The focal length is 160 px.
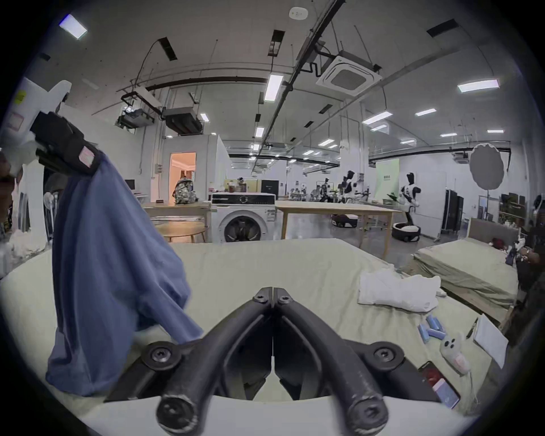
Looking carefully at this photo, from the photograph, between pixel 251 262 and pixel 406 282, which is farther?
pixel 251 262

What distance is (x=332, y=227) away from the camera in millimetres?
4301

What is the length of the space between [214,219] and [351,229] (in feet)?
12.283

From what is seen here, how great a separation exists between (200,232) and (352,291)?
1.540 m

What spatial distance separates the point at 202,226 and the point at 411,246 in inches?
150.82

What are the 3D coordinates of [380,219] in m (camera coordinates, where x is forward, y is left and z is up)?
(4.374, -3.402, -0.046)

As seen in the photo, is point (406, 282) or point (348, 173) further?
point (348, 173)

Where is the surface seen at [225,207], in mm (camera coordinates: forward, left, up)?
(1392, 413, 95)

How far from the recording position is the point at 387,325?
0.940 ft

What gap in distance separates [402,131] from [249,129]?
8405 millimetres

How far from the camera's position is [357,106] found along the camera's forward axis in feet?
17.877

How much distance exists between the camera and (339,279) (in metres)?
0.544

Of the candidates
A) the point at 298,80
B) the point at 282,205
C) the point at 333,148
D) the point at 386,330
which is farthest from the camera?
the point at 333,148

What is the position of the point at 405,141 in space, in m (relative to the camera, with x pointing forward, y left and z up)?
(6.134, -7.204, 4.171)

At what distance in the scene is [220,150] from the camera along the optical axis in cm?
637.4

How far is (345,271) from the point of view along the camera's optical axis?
60.7 cm

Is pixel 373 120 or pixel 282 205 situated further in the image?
pixel 373 120

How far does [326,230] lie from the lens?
3.999 m

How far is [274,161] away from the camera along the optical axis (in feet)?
25.863

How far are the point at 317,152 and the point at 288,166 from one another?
6.036 feet

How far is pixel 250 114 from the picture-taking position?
24.441ft

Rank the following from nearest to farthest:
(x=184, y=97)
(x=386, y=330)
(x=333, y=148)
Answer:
(x=386, y=330) → (x=184, y=97) → (x=333, y=148)

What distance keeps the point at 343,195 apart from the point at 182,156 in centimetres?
619.6
